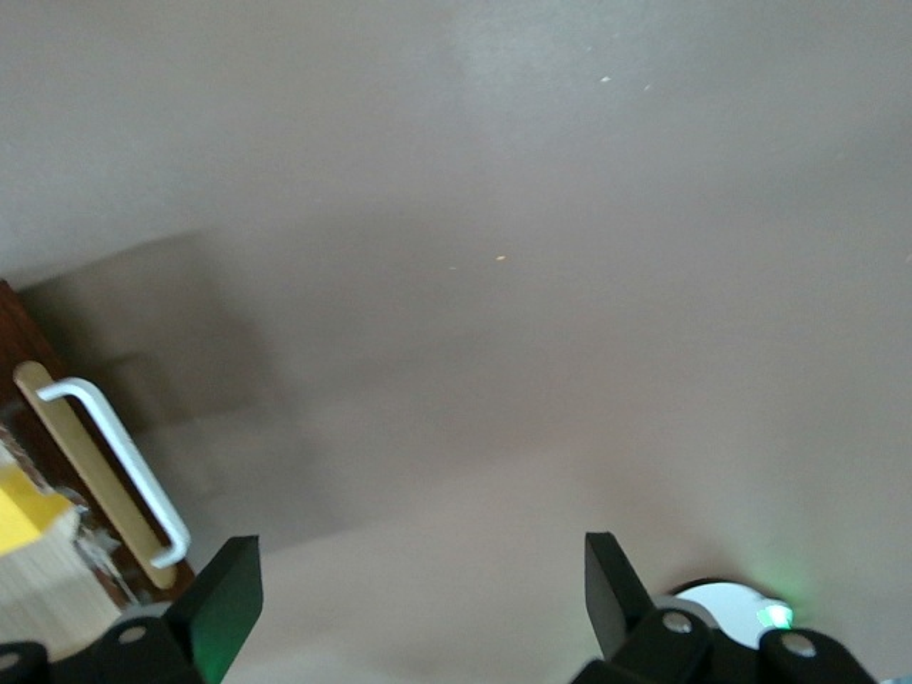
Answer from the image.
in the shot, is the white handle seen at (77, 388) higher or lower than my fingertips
higher
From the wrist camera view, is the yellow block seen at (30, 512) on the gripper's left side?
yes
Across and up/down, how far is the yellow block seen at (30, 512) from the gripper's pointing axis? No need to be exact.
left: 30 centimeters and down: 9 centimeters
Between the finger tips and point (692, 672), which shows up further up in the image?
the finger tips
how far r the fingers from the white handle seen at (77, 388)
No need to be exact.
about 35 centimeters
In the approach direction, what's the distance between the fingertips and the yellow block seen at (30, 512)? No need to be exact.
about 23 centimeters
